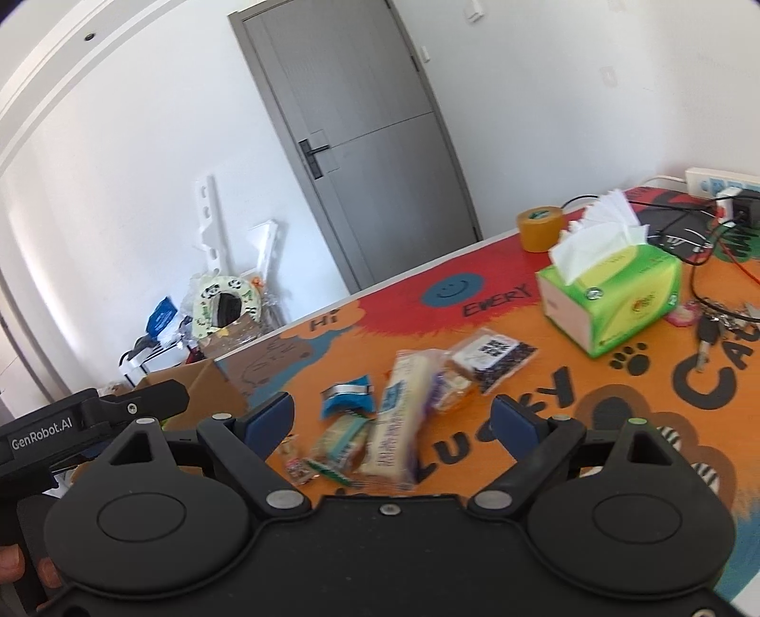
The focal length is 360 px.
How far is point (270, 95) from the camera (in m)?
1.565
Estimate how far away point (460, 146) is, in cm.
172.9
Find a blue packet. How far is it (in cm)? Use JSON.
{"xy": [352, 395], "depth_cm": 35.3}
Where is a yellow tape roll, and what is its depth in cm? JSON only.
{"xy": [539, 226], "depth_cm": 49.2}
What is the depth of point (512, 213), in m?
1.498
